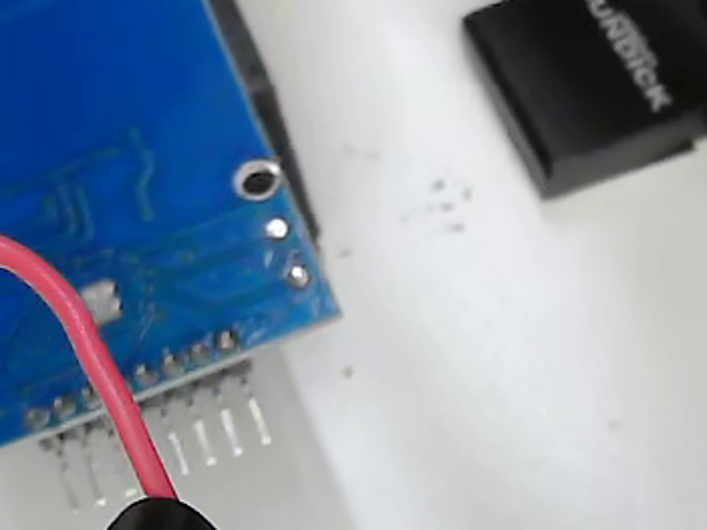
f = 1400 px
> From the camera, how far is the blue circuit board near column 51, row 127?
Approx. 0.262 m
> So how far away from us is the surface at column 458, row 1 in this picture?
Approx. 0.353 m
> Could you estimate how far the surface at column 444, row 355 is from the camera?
Approx. 0.312 m
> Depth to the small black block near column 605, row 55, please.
Approx. 0.322 m
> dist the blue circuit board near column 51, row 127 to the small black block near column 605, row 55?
Approx. 0.134 m
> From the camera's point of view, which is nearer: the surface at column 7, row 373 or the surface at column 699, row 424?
The surface at column 7, row 373
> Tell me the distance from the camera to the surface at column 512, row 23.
Approx. 0.330 m
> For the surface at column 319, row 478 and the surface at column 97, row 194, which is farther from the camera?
The surface at column 319, row 478
